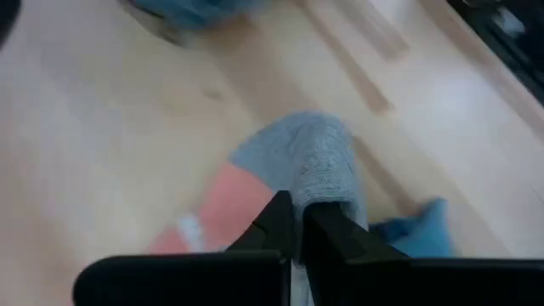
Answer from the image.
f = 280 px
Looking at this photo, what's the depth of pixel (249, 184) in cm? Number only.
17.4
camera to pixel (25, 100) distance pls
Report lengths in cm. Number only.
17.4
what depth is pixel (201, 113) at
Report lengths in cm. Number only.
18.2
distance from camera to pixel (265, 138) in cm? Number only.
17.7
